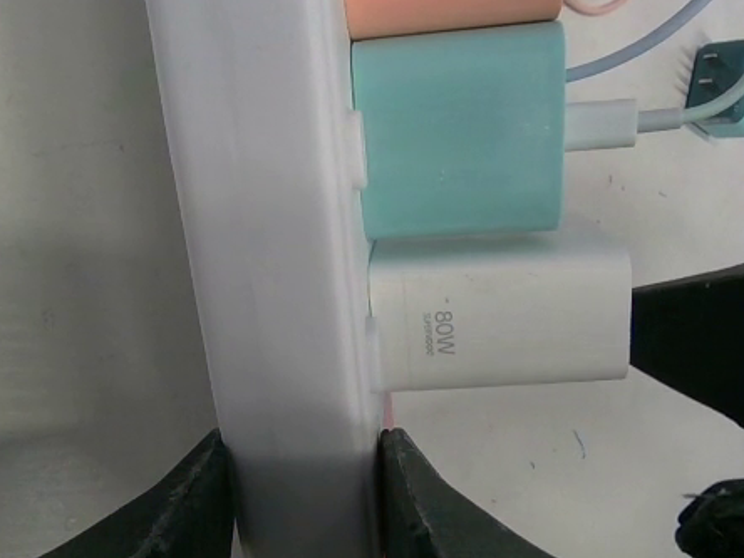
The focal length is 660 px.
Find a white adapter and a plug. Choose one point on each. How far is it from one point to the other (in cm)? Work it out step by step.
White adapter: at (528, 307), depth ≈ 13.5 cm
Plug: at (723, 64), depth ≈ 34.2 cm
Difference in the image plane ≈ 21.1 cm
Depth difference = 34.2 - 13.5 = 20.7 cm
Total distance = √(difference in the image plane² + depth difference²) = √(21.1² + 20.7²) = 29.6 cm
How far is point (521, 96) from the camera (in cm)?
12.5
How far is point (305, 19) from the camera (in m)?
0.103
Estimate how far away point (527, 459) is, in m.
0.306
